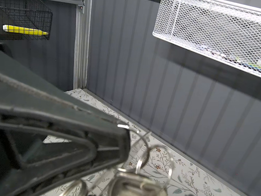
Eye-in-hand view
### How far is the spot at column 116, row 32 away from the spot at column 204, row 11? Report lengths in cm. Round it. Digits only.
40

### How far is the spot at column 252, row 128 located from the spot at column 182, row 179? Report lengths in cm. Round it. Digits only.
25

### Please report the distance between the lens and the spot at column 252, row 128. Report lengths in cm. Round it. Digits only.
50

### how about the spot at column 96, row 24, is it farther than 34cm from the camera
yes

### How far back from the lens is the spot at column 182, row 179? Report lengths in cm. Round it. Digits only.
54

### Estimate the camera's range to the spot at column 50, row 72. Report lengths in cm. Round it. Digits only.
81

### What is the range offset of the spot at column 204, row 11 behind the spot at column 99, row 120? Report lengths in cm. Round it. Digits only.
35

### How much distance separates the camera from the spot at column 116, row 32? Report lengths in cm. Round it. Digits only.
74

